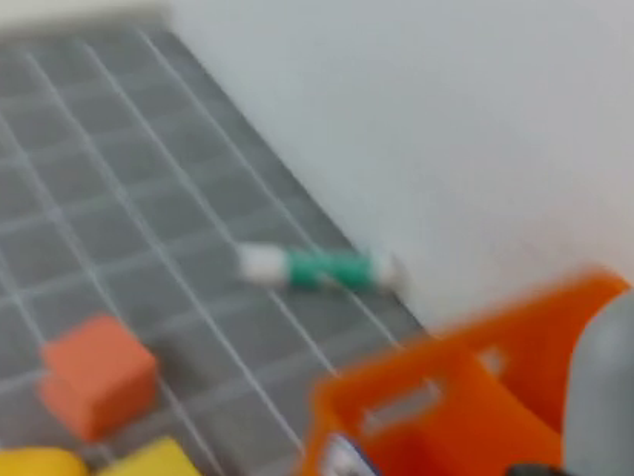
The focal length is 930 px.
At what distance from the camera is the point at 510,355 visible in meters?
0.388

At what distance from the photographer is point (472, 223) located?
1.551 feet

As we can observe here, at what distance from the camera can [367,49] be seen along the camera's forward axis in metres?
0.509

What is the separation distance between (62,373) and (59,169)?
18.5 cm

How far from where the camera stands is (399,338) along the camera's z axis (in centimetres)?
50.8

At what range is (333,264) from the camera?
0.518 metres

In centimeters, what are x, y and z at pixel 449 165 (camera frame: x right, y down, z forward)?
(6.6, -3.7, 47.6)

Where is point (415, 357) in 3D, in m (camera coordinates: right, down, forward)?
(0.035, 0.042, 0.332)

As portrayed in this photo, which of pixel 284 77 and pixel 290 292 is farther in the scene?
pixel 284 77

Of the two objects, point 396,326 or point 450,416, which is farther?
point 396,326

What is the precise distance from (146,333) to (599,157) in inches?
9.19

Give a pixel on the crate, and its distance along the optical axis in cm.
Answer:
(432, 419), 37.2 cm

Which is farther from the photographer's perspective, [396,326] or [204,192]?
[204,192]

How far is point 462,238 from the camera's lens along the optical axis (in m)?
0.481

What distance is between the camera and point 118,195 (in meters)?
0.544

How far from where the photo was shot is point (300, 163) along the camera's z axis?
58.9 centimetres

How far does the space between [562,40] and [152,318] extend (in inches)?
9.42

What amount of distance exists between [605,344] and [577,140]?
0.305 m
